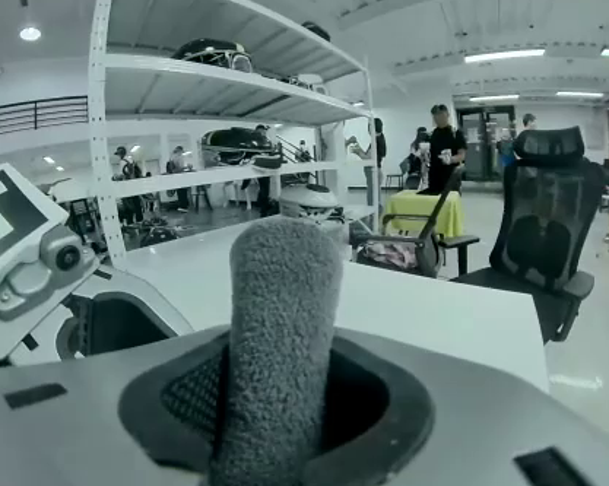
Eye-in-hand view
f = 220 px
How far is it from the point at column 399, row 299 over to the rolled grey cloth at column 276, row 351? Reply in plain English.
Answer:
The actual distance between the point at column 399, row 299 and the rolled grey cloth at column 276, row 351 is close to 0.383 m.
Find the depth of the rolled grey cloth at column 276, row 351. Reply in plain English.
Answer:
The rolled grey cloth at column 276, row 351 appears at a camera distance of 0.068 m.
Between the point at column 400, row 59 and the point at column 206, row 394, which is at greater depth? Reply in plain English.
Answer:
For the point at column 400, row 59 versus the point at column 206, row 394, the deeper object is the point at column 400, row 59.
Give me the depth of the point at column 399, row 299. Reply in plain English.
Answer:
The camera is separated from the point at column 399, row 299 by 0.397 m.
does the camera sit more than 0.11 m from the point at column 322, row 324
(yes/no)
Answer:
no
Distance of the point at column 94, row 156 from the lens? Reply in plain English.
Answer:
The point at column 94, row 156 has a depth from the camera of 0.438 m.
